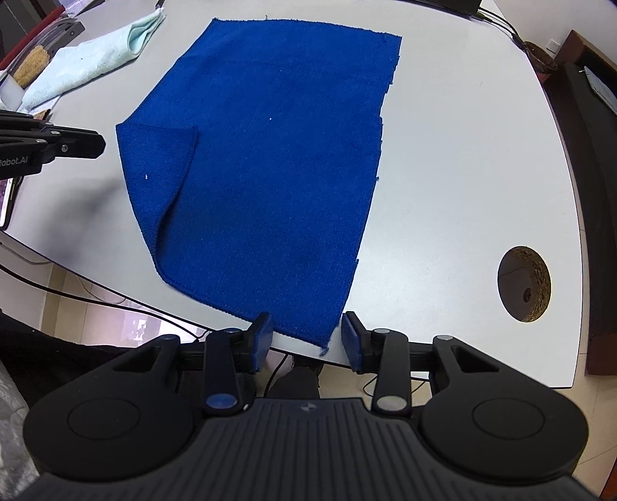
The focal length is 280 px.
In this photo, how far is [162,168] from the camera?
0.715 ft

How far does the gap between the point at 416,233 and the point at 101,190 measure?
0.919 feet

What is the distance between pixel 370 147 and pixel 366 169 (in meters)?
0.022

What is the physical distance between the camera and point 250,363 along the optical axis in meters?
0.094

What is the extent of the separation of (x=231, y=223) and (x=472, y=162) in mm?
202

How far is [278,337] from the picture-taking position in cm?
17.9

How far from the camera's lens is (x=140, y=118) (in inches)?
9.58

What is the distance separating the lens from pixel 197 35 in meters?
0.290

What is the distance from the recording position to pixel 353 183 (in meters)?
0.204

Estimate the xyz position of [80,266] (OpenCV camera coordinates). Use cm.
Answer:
(-20.2, 1.4, 20.4)

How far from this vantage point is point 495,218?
19.2cm

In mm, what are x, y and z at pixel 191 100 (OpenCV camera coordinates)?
(-112, -149, 242)

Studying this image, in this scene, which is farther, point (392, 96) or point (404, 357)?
point (392, 96)

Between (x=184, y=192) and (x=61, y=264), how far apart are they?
0.500 ft

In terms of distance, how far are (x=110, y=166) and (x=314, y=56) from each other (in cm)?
23.7

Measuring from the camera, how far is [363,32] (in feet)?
0.872

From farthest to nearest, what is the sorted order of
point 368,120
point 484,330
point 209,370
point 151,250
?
point 368,120, point 151,250, point 484,330, point 209,370

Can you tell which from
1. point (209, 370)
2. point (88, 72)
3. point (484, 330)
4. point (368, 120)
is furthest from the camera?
point (88, 72)

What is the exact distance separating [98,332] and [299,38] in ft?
4.025

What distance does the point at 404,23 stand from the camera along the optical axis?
0.273 m

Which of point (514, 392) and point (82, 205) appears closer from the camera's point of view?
point (514, 392)

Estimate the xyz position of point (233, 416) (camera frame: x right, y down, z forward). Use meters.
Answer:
(-0.015, 0.035, 0.053)

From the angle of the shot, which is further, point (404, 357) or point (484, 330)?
point (484, 330)
